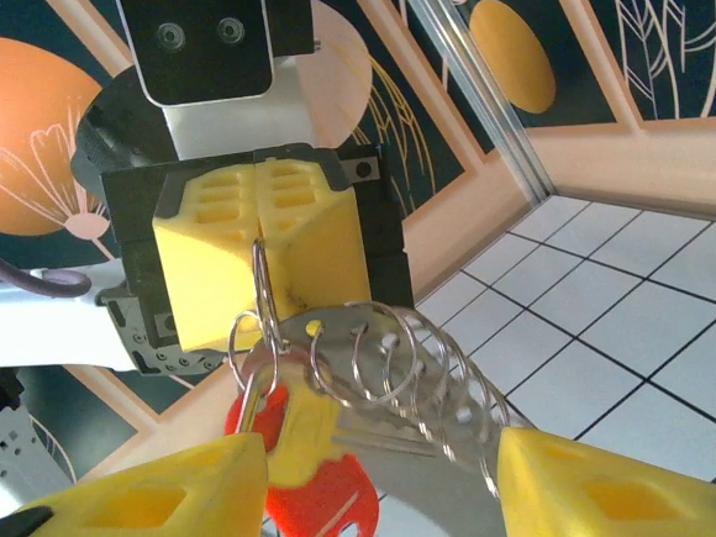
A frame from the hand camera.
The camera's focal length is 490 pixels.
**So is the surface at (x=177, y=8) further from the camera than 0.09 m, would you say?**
Yes

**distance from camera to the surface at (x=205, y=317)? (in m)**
Approx. 0.114 m

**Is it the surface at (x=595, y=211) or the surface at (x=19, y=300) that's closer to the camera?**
The surface at (x=19, y=300)

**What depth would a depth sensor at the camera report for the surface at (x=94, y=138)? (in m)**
Approx. 0.233 m

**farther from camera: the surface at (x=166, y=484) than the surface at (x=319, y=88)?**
No

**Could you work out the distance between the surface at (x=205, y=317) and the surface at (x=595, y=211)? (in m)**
Approx. 0.681 m

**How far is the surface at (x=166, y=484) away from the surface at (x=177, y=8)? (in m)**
Approx. 0.136 m

